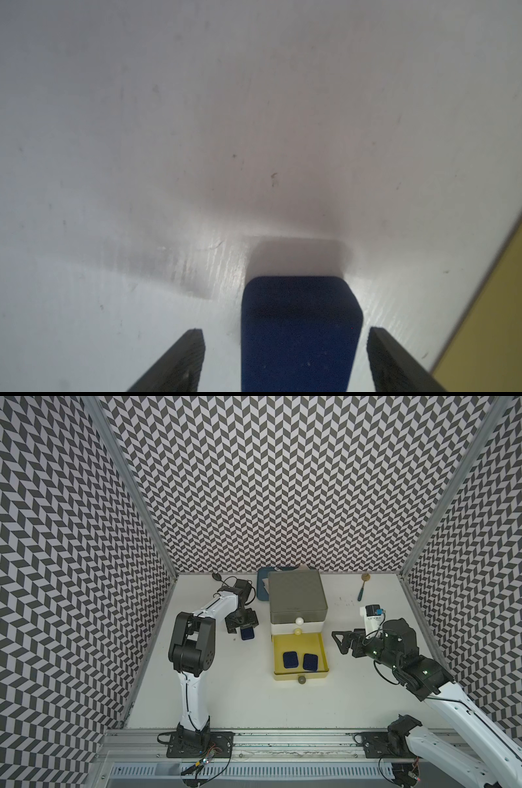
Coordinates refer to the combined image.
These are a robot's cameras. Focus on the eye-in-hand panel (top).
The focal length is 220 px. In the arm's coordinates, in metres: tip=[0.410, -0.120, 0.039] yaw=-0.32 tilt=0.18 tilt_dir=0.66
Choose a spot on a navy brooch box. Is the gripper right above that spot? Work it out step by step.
Navy brooch box: at (299, 326)
Going straight down, the gripper lands at: (276, 334)
Gap right in the image ≈ 0.008 m
Gap up in the image ≈ 0.011 m
Image right, in the arm's axes = (cos(yaw), sin(yaw)) = (cos(-0.32), sin(-0.32)) = (0.949, -0.315)
Image up, in the arm's axes = (-sin(yaw), cos(yaw)) = (0.315, 0.949)
Move = gap right · image right + gap up · image up = 0.008 · (0.949, -0.315) + 0.011 · (0.315, 0.949) = (0.011, 0.008) m
Target = tip + move = (0.410, -0.120) + (0.011, 0.008) = (0.421, -0.112) m
Distance to move = √(0.011² + 0.008²) = 0.014 m
Lined up (within 0.02 m)? 0.014 < 0.02, so yes
